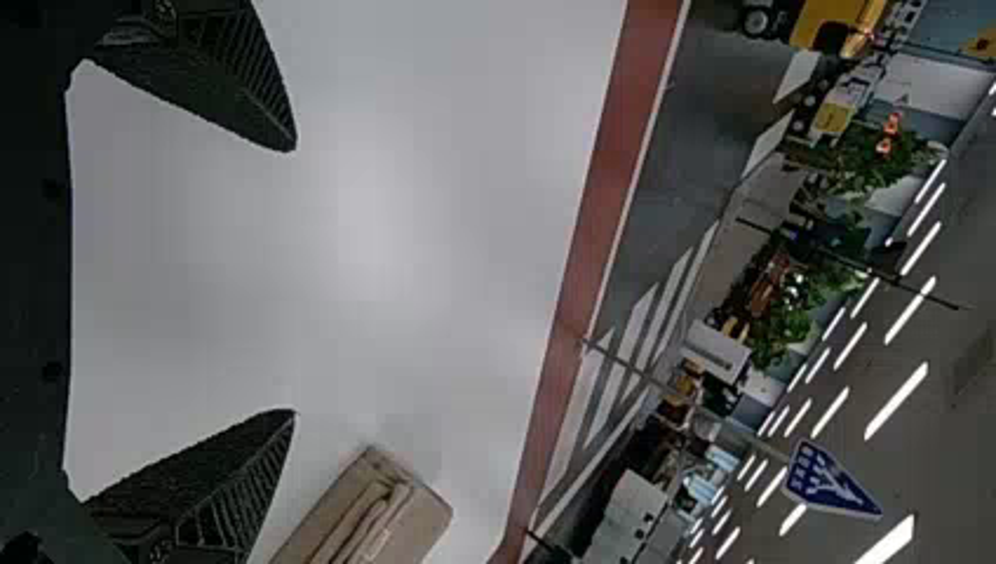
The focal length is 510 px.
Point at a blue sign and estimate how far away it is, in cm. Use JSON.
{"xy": [820, 487], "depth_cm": 278.9}
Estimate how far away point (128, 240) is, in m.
0.210
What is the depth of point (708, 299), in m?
7.497
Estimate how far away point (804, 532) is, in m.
5.376
